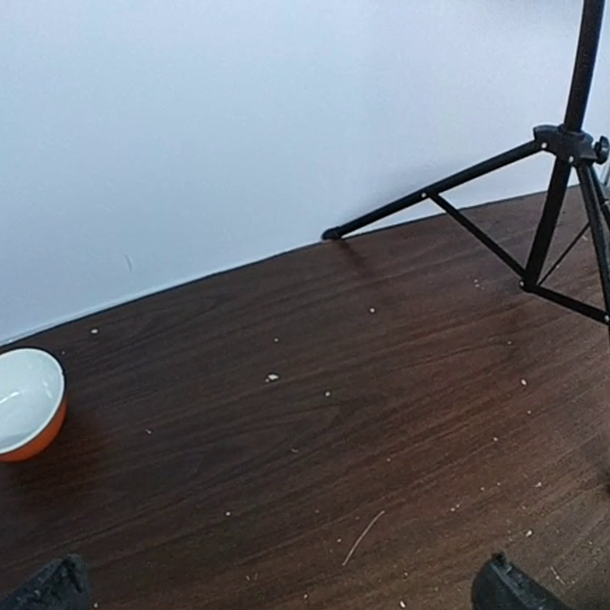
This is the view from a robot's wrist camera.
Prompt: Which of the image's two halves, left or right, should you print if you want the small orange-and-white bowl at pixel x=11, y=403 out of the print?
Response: right

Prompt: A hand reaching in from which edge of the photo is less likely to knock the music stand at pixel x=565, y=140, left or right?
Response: left

